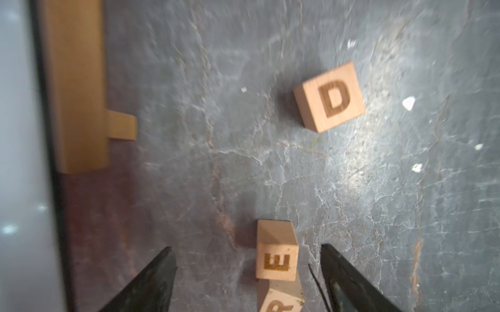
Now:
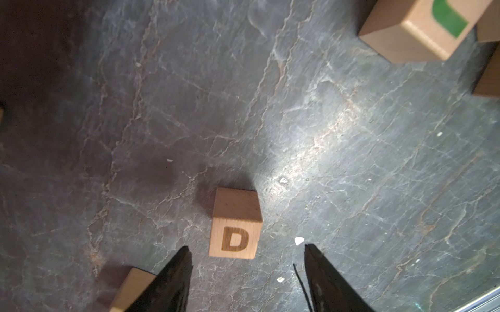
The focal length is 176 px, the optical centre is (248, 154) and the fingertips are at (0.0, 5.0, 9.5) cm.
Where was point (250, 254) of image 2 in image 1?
[359, 106]
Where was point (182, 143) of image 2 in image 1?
[247, 67]
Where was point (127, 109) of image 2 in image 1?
[200, 65]
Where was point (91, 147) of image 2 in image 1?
[189, 114]
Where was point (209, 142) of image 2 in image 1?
[266, 51]
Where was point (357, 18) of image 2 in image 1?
out of view
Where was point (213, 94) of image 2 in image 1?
[251, 8]
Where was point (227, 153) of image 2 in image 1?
[285, 51]
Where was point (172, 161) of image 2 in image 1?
[246, 89]
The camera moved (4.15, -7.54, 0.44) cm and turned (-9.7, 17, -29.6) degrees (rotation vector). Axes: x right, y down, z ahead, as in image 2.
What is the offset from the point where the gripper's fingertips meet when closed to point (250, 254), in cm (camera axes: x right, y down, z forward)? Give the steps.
Same point in image 1: (359, 106)
Lens distortion: small
Corrected for the turn = (359, 106) rotated by (9.7, -17, 29.6) degrees = (315, 126)
Shift in y = 126 - 254 = -128 px
Pixels from centre = 126 - 154 = -28 px
Depth = (focal length * move down - pixels from centre * move ahead) / shift = (176 * (-7.54) - (-28) * 0.44) / (-128) = (-1327.04 - (-12.32)) / (-128) = -1314.72 / (-128) = 10.3 cm
Right of the camera: about 0.1 cm
Down from the camera: about 5.5 cm
Offset = (right, down, depth) - fingertips = (0.1, 5.5, 10.3) - (0.0, 5.0, 9.5) = (0.1, 0.5, 0.8) cm
If I closed now, would that point be between the fingertips? yes
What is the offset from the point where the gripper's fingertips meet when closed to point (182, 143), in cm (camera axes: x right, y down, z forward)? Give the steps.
Same point in image 1: (247, 67)
Lens distortion: small
Corrected for the turn = (247, 67) rotated by (9.7, -17, 29.6) degrees = (250, 25)
Shift in y = 25 - 143 = -118 px
Pixels from centre = 25 - 154 = -129 px
Depth = (focal length * move down - pixels from centre * move ahead) / shift = (176 * (-7.54) - (-129) * 0.44) / (-118) = (-1327.04 - (-56.76)) / (-118) = -1270.28 / (-118) = 10.8 cm
Right of the camera = (x - centre x) * depth / focal length = (182 - 248) * 10.8 / 176 = -4.1 cm
Down from the camera = (y - centre y) * depth / focal length = (143 - 154) * 10.8 / 176 = -0.7 cm
Offset = (right, down, depth) - fingertips = (-4.1, -0.7, 10.8) - (0.0, 5.0, 9.5) = (-4.1, -5.7, 1.3) cm
If I closed now, would that point be between the fingertips? no
